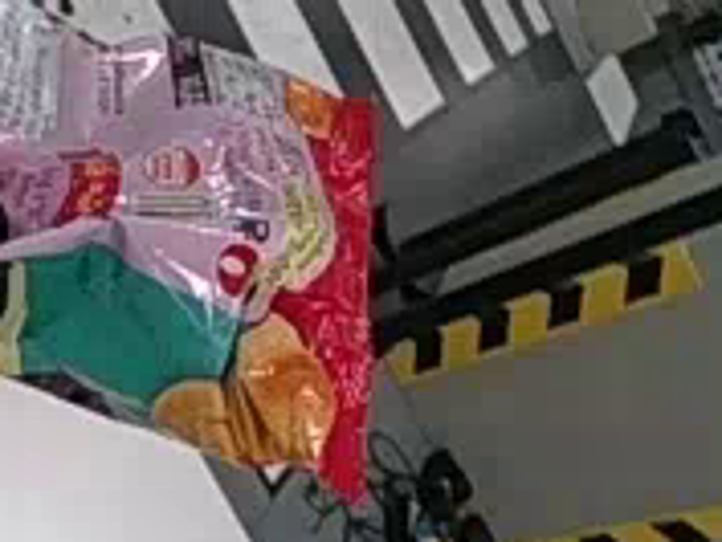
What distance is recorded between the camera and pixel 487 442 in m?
2.341

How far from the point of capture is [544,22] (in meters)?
5.887

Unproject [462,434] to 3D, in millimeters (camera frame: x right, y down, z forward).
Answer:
(258, 426, 2359)

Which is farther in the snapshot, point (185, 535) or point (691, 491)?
point (691, 491)

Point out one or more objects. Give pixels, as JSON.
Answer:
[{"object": "pink snack bag", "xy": [169, 189]}]

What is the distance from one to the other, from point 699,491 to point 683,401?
0.231m

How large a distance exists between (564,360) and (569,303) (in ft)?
0.504

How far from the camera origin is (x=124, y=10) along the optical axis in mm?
1924

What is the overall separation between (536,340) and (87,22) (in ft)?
4.170

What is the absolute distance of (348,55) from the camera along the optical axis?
2910mm

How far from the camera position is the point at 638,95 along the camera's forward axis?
8.749 meters

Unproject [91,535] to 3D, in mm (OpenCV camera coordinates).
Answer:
(-147, 144, 472)

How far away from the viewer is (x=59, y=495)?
461 millimetres

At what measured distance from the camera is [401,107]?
313.7 cm

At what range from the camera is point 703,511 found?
2.189 metres

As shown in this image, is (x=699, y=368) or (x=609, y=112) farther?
(x=609, y=112)

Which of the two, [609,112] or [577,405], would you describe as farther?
[609,112]

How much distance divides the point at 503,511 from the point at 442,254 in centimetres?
71.2
